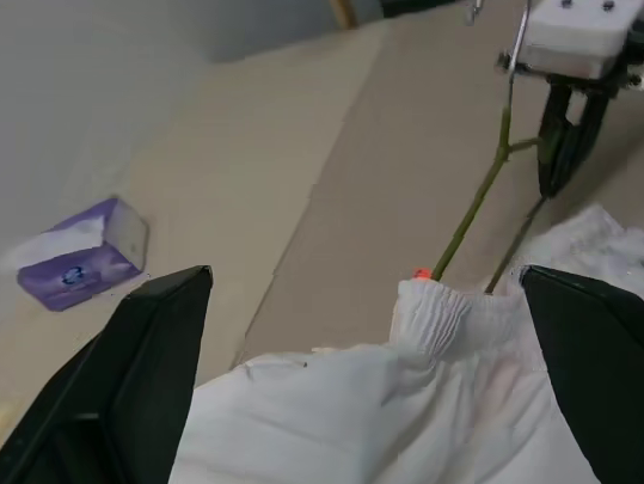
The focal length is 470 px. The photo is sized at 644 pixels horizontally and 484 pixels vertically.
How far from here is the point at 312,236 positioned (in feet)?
1.48

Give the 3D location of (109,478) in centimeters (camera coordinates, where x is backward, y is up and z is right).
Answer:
(-6.3, -3.3, -2.9)

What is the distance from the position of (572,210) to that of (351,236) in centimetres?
17.9

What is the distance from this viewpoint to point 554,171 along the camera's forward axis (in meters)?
0.33

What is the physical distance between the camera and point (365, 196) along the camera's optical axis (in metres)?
0.46

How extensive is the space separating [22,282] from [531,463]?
498 mm

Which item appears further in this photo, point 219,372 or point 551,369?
point 219,372

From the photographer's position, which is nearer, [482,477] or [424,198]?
[482,477]

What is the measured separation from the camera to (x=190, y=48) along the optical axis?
85.5 cm

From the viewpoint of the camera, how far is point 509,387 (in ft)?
0.88

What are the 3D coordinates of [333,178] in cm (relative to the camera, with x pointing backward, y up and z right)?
(-50.2, 6.7, 1.2)

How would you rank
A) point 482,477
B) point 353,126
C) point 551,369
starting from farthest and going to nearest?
point 353,126 → point 482,477 → point 551,369

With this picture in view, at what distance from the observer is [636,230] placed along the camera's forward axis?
300 millimetres

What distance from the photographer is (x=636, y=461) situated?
0.223 feet

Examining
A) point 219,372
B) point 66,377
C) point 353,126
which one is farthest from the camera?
point 353,126

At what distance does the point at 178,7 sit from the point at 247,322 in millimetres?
672

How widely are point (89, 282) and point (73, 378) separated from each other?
19.44 inches

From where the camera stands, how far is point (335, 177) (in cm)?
50.3

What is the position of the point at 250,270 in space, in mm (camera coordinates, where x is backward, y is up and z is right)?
(-451, -28, -69)

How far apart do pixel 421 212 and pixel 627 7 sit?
19.9cm

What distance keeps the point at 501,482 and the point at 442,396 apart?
0.05m

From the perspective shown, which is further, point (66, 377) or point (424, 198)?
point (424, 198)

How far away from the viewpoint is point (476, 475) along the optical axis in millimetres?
246
